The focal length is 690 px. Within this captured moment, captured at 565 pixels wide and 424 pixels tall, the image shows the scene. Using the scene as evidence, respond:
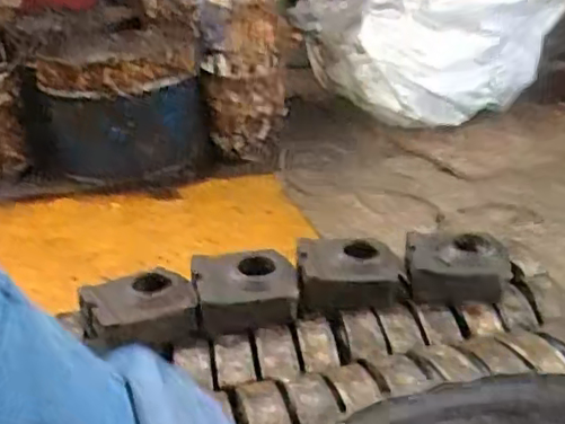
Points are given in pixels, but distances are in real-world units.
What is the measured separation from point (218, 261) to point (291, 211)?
848 mm

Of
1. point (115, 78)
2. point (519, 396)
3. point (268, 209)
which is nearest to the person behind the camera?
point (519, 396)

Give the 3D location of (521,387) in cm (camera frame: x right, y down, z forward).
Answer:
(25.4, 18.7, 72.9)

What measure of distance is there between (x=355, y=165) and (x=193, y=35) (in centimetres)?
83.9

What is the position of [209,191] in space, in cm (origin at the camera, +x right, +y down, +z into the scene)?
(-25.3, -7.2, 238.9)

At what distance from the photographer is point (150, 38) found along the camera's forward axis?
2813mm

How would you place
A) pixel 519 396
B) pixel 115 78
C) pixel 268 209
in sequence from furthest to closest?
pixel 115 78
pixel 268 209
pixel 519 396

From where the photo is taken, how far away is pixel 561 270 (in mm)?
1829

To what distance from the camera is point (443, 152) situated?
106.07 inches

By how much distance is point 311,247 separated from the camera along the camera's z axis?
53.99 inches

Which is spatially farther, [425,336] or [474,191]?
[474,191]

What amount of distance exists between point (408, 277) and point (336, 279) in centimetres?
15.8

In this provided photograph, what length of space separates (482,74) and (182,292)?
1861 mm

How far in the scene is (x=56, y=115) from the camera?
8.823 feet

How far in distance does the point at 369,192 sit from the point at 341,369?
1.27 m

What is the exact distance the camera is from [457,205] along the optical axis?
2.26m

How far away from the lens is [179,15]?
2.69 metres

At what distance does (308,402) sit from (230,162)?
66.41 inches

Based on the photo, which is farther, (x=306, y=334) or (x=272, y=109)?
(x=272, y=109)

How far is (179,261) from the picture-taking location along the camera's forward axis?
80.22 inches

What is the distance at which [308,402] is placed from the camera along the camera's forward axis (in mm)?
1124

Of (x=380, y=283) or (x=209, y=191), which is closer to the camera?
(x=380, y=283)

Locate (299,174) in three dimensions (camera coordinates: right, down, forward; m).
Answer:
(0.061, -0.135, 2.477)
